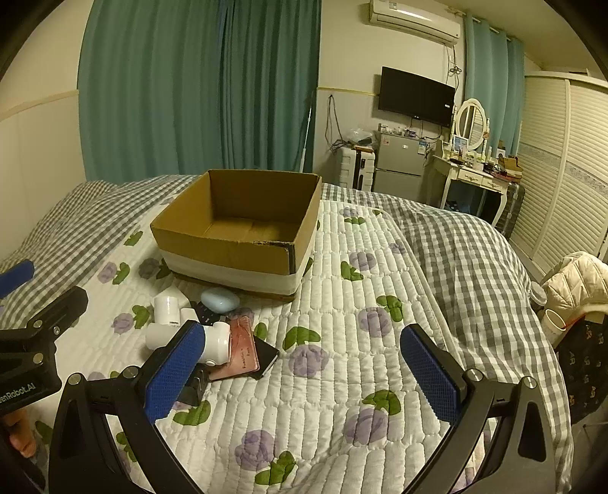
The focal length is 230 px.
the spot at pixel (x=420, y=400) distance from lens: 17 cm
d(the spot at pixel (x=295, y=163), the spot at pixel (x=249, y=115)): 67 cm
the pale blue case distance from viewpoint: 30 cm
pink booklet (x, y): (x=243, y=352)
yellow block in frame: false
